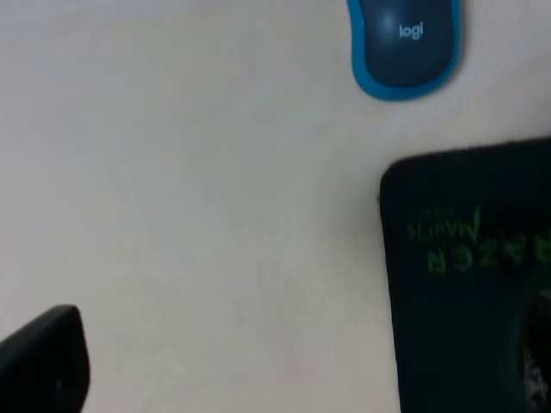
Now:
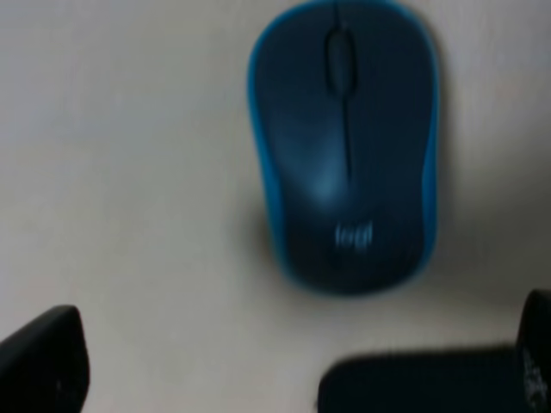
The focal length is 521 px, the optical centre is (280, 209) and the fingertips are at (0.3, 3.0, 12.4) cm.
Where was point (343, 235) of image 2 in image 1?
[404, 31]
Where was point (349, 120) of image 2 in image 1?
out of view
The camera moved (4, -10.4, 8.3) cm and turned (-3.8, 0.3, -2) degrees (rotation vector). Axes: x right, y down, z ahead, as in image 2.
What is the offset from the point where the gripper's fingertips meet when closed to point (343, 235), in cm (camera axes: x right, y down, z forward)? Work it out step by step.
Same point in image 1: (404, 31)
Lens distortion: small
Without the rotation = (404, 31) rotated by (3.8, -0.3, 2) degrees = (411, -4)
Parallax in y = -4 − 235 = -239 px
Pixels from centre = -4 − 209 = -213 px
Depth = (focal length × move down − pixels from centre × move ahead) / parallax = (521 × (-10.4) − (-213) × 8.3) / (-239) = (-5418.4 − (-1767.9)) / (-239) = -3650.5 / (-239) = 15.3 cm
Right of the camera = (x − centre x) × depth / focal length = (343 − 280) × 15.3 / 521 = 1.9 cm
Down from the camera = (y − centre y) × depth / focal length = (235 − 209) × 15.3 / 521 = 0.8 cm
Offset = (right, down, depth) − fingertips = (1.9, 0.8, 15.3) − (0.3, 3.0, 12.4) = (1.6, -2.2, 2.9) cm
Is that point where the fingertips would close? no
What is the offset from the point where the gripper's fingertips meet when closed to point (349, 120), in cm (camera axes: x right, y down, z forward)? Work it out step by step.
Same point in image 1: out of view, so can't triangulate
Depth by eye ≈ 15.0 cm
Right of the camera = (x − centre x) × depth / focal length = (349 − 280) × 15.0 / 521 = 2.0 cm
Down from the camera = (y − centre y) × depth / focal length = (120 − 209) × 15.0 / 521 = -2.6 cm
Offset = (right, down, depth) − fingertips = (2.0, -2.6, 15.0) − (0.3, 3.0, 12.4) = (1.7, -5.6, 2.6) cm
Is that point where the fingertips would close? no
